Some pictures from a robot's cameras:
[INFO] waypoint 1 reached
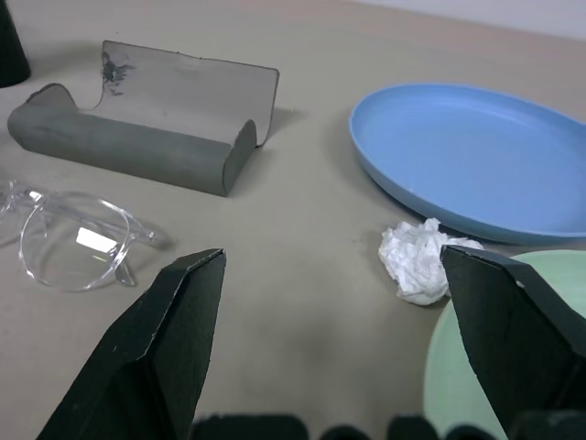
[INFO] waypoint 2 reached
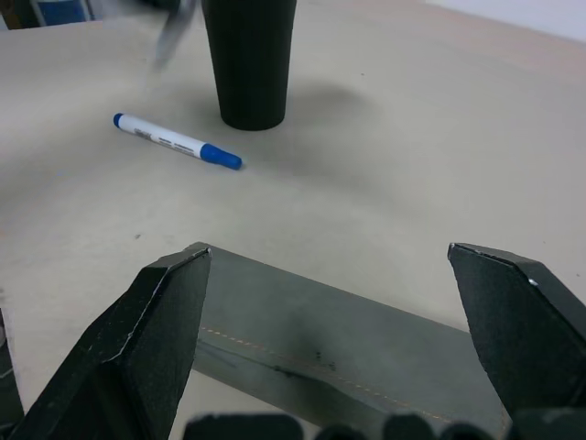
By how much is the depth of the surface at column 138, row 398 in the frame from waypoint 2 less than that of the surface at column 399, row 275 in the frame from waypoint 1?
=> 11.1 cm.
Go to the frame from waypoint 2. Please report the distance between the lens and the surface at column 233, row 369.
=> 14.9 cm.
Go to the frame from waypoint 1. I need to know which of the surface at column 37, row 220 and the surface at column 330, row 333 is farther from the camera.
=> The surface at column 37, row 220.
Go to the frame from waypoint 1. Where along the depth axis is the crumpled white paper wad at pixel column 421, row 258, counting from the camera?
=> 17.4 cm.
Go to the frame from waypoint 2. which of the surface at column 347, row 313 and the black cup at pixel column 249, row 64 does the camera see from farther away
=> The black cup at pixel column 249, row 64.
